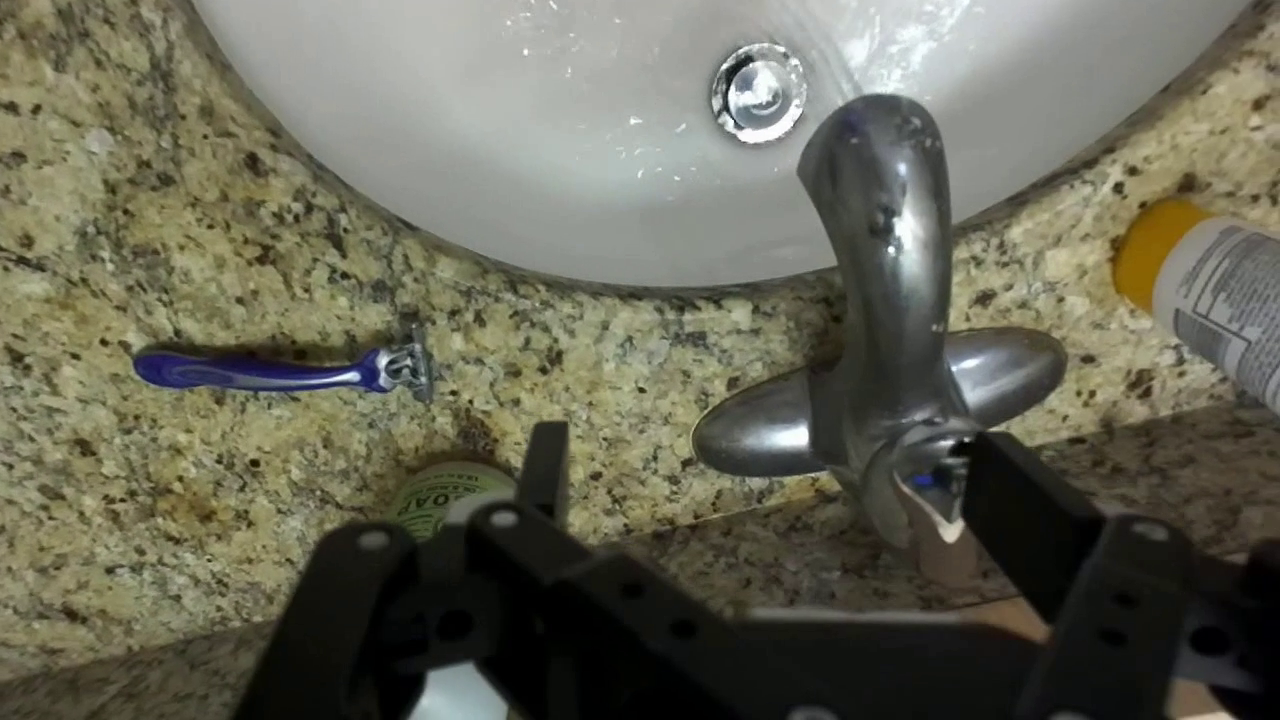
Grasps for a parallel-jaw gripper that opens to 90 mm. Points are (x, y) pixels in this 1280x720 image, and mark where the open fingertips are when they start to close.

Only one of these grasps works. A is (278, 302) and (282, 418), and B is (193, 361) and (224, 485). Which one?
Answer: A

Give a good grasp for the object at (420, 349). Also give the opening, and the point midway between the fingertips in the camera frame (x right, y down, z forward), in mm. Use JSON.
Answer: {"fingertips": [[282, 324], [290, 399]], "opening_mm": 35, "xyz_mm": [-147, 0, 306]}

